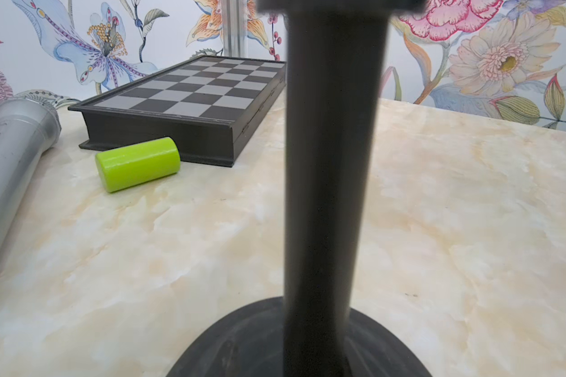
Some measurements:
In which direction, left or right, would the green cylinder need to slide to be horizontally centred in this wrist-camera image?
right
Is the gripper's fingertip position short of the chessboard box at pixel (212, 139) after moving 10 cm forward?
yes
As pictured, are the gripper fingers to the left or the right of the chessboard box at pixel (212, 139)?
right
